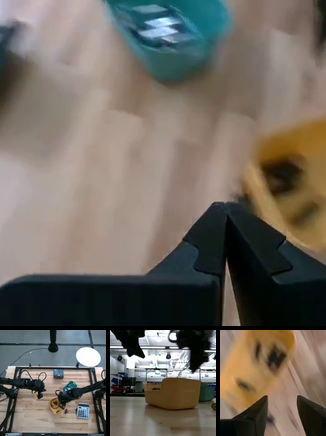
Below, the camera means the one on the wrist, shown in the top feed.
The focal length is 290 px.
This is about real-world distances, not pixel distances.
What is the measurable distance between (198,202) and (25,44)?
27.3 centimetres

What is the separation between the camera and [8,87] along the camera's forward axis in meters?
0.339

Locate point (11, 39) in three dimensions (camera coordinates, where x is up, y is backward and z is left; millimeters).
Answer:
(124, -316, 151)

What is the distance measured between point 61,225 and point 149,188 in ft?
0.279

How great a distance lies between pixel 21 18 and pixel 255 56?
0.290 metres

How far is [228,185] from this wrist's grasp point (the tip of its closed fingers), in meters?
0.187

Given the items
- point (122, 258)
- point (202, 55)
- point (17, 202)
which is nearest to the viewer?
point (122, 258)

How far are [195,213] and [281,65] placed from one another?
0.712 ft

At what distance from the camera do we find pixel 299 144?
0.279 metres

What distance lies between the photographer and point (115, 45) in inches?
14.27

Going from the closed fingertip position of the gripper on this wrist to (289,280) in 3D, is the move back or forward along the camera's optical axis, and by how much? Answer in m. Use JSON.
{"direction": "back", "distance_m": 0.055}

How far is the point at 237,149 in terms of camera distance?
12.02 inches

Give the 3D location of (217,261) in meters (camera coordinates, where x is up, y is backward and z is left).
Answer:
(-0.021, -0.062, -0.012)

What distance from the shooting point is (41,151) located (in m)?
0.308

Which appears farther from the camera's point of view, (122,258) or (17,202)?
(17,202)

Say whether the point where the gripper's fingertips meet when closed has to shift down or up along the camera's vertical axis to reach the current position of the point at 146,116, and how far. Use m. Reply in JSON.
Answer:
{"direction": "up", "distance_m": 0.070}

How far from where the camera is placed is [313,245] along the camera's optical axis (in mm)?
256

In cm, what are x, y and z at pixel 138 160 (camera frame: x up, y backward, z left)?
(0.2, -30.2, 2.4)

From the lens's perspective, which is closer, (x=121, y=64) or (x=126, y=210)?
(x=126, y=210)

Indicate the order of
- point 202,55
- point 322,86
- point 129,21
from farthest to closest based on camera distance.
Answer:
point 129,21 → point 322,86 → point 202,55

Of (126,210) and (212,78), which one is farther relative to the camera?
(212,78)

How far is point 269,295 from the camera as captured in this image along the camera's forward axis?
0.058m

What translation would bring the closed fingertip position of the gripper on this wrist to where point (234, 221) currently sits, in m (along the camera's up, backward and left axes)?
(0.003, 0.022, 0.003)

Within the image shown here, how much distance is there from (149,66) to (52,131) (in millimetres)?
123

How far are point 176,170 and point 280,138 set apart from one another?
10.6cm

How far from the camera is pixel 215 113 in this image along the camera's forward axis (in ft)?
1.060

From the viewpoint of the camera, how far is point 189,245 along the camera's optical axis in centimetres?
7.0
